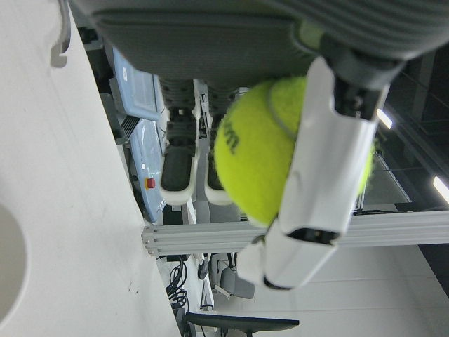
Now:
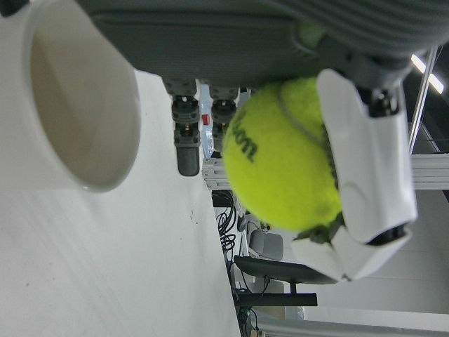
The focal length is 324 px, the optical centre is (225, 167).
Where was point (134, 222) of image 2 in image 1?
[57, 314]
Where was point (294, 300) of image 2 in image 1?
out of view
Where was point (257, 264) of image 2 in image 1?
[209, 319]
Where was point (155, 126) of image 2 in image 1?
[83, 214]
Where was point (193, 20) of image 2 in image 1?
on the gripper
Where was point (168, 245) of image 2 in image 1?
[100, 324]
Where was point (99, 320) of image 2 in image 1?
out of view
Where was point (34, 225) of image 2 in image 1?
out of view
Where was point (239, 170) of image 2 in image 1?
moved
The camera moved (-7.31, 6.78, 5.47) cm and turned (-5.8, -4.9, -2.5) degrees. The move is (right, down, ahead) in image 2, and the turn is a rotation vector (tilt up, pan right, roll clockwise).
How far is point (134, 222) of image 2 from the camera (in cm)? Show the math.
Same point in image 1: (57, 314)
Lens distortion: small
Without the rotation = (57, 314) rotated by (5.8, 4.9, 2.5) degrees = (91, 265)
Disparity in x = 91 − 134 = -43 px
Pixels from centre = 91 − 225 = -134 px
Depth = (focal length × move right − pixels from centre × move ahead) ÷ disparity = (324 × (-7.31) − (-134) × 5.47) ÷ (-43) = (-2368.44 − (-732.98)) ÷ (-43) = -1635.46 ÷ (-43) = 38.0 cm
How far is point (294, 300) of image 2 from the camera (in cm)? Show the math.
Same point in image 1: out of view, so can't triangulate
Depth by eye ≈ 108.7 cm
